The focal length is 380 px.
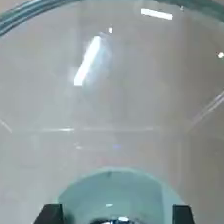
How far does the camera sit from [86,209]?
14.4 cm

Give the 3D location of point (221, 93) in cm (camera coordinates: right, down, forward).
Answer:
(10.2, -1.7, 34.8)

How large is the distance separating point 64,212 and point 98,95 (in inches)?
7.28

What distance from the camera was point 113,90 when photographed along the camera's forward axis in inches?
13.05

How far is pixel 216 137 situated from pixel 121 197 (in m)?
0.229

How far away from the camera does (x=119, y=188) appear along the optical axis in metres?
0.154

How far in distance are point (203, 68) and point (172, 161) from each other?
0.306 ft

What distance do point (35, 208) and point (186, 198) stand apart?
142mm

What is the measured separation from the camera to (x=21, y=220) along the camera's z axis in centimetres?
35.7

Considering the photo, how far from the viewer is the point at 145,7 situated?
0.955ft

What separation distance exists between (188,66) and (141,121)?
0.066m

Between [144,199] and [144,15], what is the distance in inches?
7.91

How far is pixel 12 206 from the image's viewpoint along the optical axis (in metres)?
0.357

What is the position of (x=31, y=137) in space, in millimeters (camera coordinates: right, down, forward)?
(-68, 22, 333)

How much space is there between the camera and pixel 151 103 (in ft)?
1.141

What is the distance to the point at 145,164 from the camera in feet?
1.187

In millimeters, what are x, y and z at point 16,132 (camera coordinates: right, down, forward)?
(-80, 17, 328)

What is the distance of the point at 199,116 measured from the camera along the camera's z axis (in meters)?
0.354

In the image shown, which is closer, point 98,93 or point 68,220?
point 68,220
